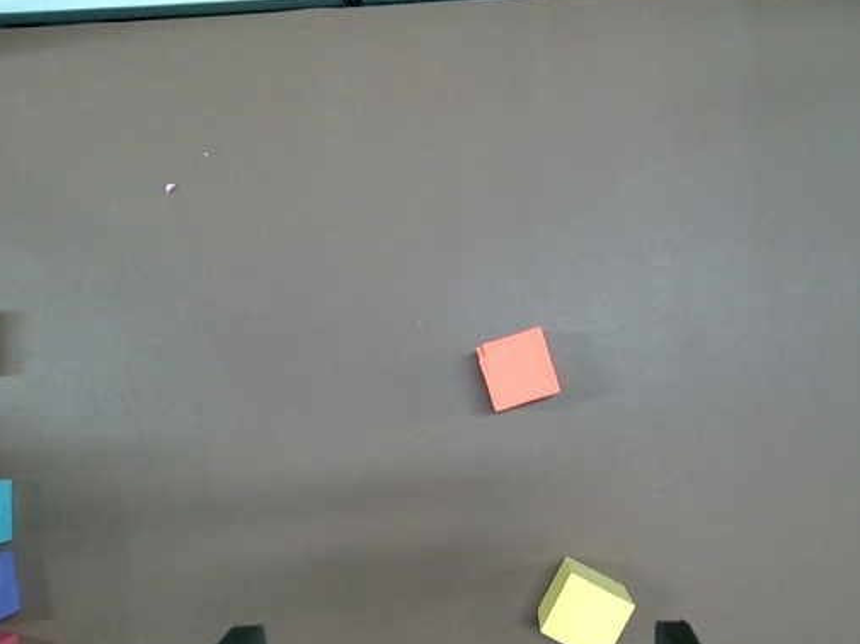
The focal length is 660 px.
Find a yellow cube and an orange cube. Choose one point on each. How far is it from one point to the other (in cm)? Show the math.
Yellow cube: at (588, 609), depth ≈ 57.1 cm
Orange cube: at (515, 363), depth ≈ 56.4 cm
Gap in the image plane ≈ 22.2 cm
Depth gap = 57.1 - 56.4 = 0.7 cm
Straight-line distance = √(gap in the image plane² + depth gap²) = √(22.2² + 0.7²) = 22.2 cm
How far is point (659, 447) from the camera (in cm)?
62.8
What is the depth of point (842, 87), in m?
0.625
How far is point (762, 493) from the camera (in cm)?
62.9
